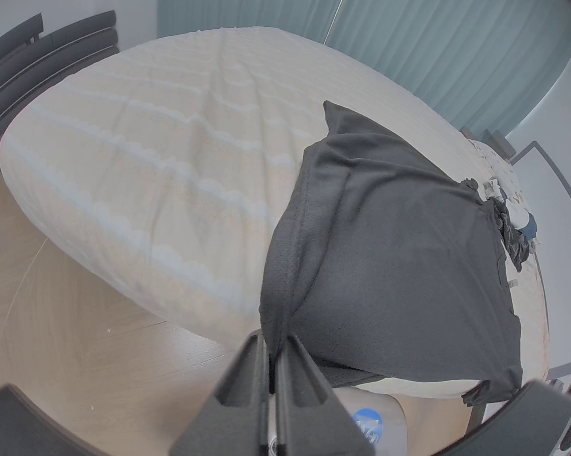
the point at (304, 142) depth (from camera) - 245 mm
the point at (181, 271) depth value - 133 mm
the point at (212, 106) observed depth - 227 mm
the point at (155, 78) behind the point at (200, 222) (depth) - 89 mm
